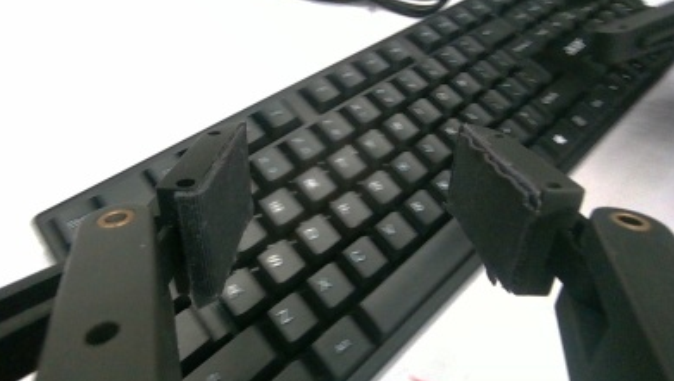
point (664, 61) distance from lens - 27 centimetres
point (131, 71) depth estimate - 20 centimetres
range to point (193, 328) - 13 centimetres
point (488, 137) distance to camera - 10 centimetres
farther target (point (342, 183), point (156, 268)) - point (342, 183)
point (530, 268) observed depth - 8 centimetres
